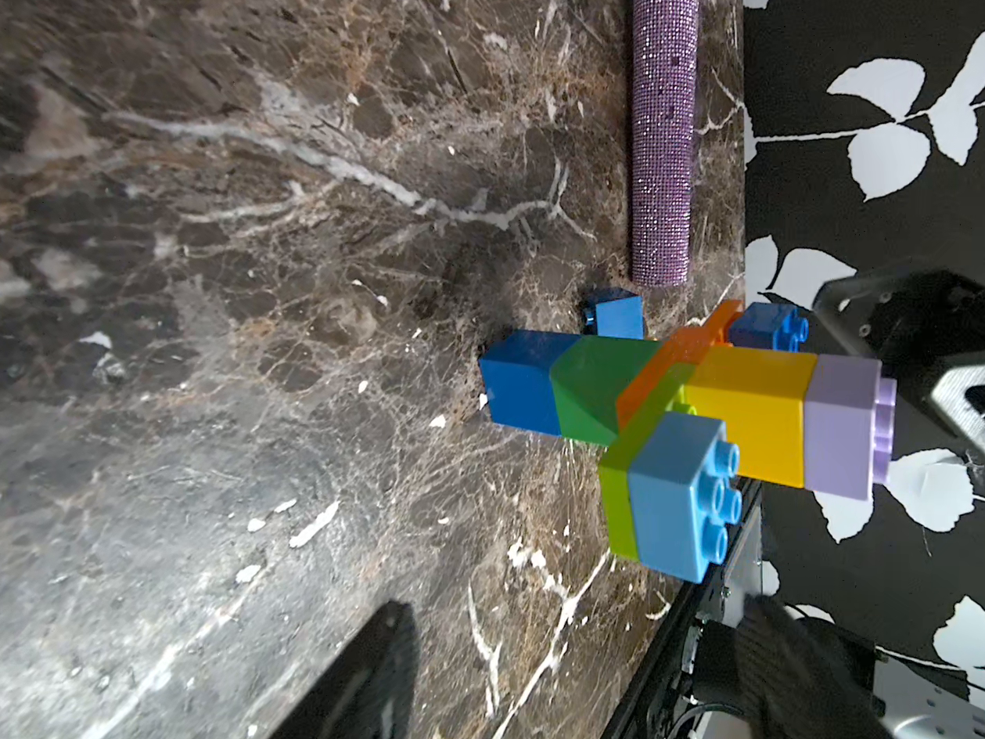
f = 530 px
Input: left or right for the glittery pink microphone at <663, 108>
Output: right
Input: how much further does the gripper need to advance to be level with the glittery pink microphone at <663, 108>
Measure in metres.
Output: around 0.285 metres
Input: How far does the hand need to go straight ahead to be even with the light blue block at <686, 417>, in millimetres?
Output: around 74 millimetres
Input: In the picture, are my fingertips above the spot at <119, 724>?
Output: yes
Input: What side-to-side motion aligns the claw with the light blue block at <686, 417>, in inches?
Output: 1.5 inches to the right
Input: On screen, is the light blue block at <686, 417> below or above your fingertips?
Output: above
